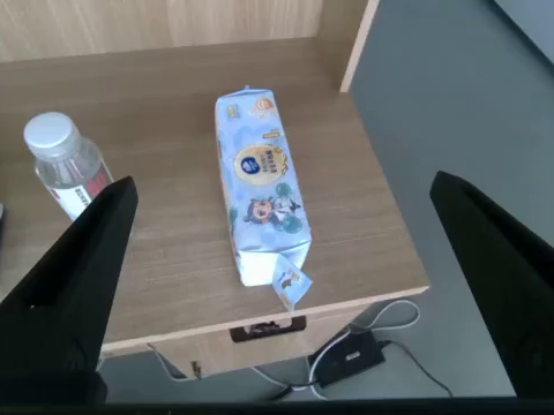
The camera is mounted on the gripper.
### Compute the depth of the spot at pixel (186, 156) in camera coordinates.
The spot at pixel (186, 156) sits about 0.553 m away.

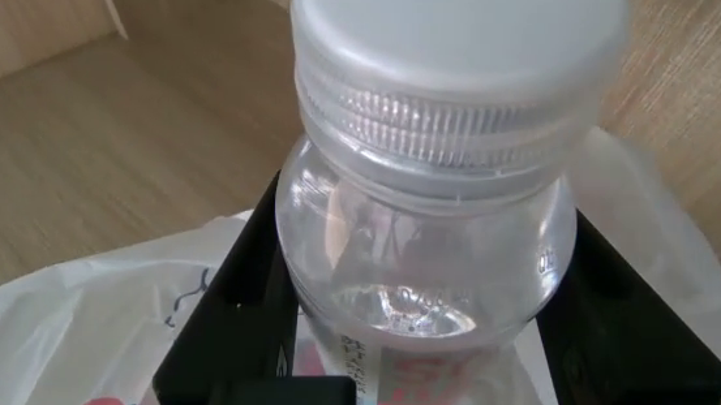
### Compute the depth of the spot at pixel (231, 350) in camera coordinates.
The spot at pixel (231, 350) sits about 0.072 m away.

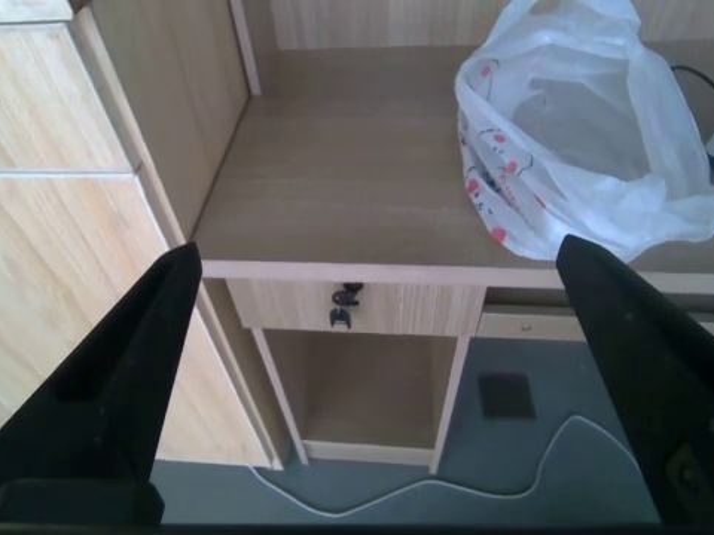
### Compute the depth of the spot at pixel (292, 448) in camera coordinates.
The spot at pixel (292, 448) sits about 1.042 m away.

